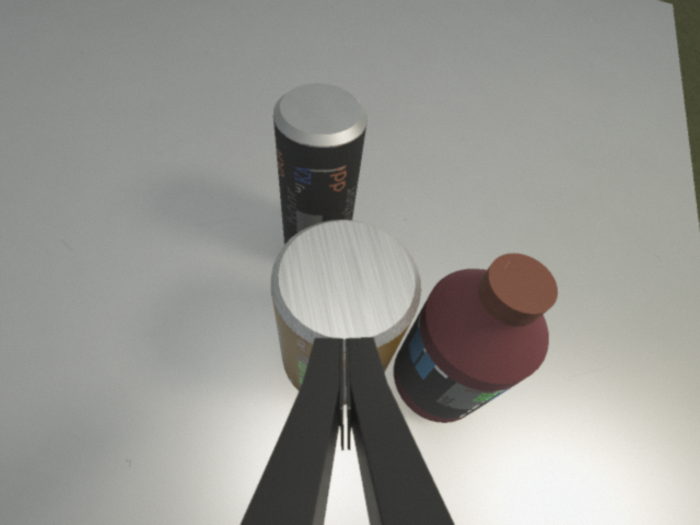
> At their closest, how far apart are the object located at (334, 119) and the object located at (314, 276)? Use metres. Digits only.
0.031
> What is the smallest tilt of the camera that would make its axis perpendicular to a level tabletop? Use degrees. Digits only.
33
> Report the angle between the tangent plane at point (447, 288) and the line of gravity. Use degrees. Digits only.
36
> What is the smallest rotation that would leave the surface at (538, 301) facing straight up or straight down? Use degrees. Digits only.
0
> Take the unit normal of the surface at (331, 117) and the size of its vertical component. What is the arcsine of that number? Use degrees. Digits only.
90
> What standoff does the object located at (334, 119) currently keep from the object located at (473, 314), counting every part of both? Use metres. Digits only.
0.081
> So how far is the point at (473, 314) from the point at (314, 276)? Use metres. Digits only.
0.076
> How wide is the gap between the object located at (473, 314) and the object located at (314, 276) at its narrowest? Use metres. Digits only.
0.006
